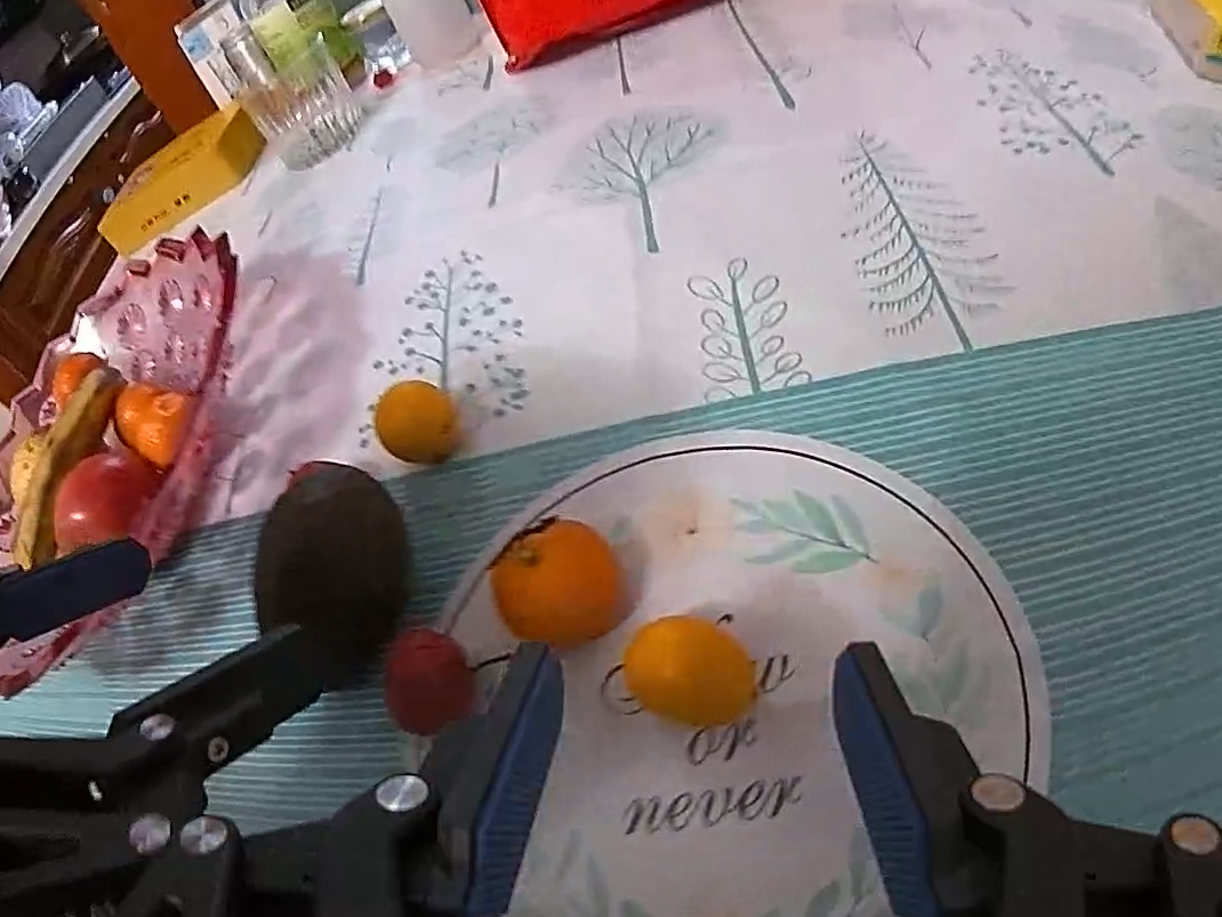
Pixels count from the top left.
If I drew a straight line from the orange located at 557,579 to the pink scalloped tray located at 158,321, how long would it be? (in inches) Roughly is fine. about 14 in
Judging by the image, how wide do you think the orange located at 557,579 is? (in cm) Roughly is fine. about 4 cm
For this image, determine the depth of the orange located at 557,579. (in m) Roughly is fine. about 0.20 m
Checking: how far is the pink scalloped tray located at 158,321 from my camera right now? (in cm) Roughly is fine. about 33 cm
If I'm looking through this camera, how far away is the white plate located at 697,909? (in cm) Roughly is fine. about 17 cm
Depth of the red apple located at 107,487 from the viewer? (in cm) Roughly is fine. about 24 cm
